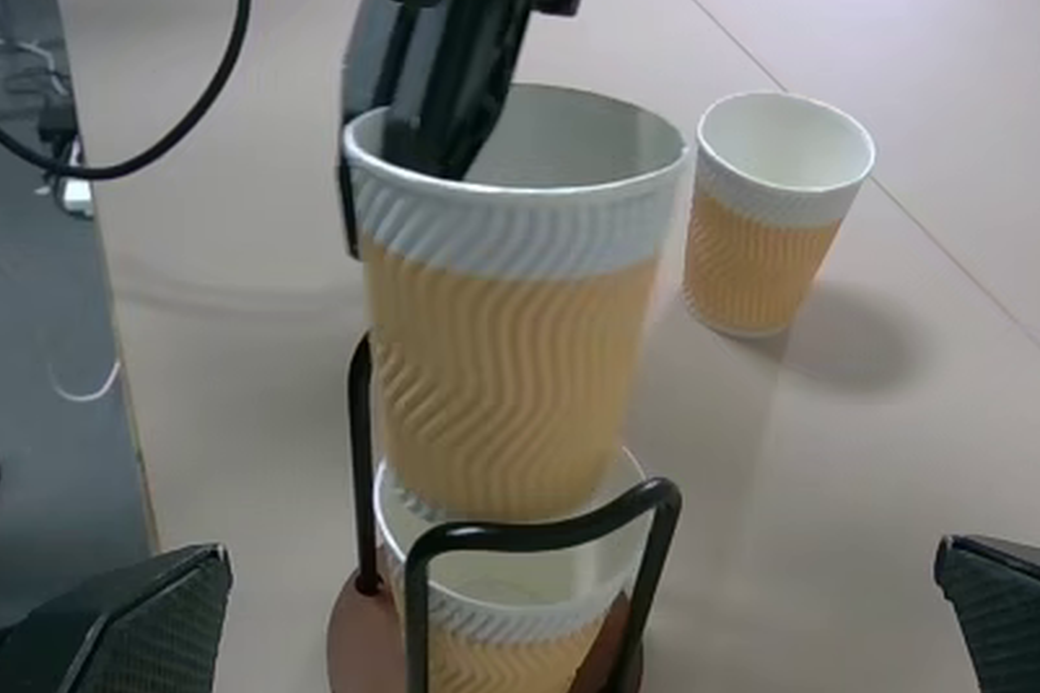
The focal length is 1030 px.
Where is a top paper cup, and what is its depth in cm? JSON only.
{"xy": [507, 276], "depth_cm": 19.7}
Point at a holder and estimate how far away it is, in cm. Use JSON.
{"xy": [374, 660], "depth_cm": 33.3}
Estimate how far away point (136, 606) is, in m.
0.08
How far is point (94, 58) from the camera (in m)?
0.58
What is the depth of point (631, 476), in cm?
26.2
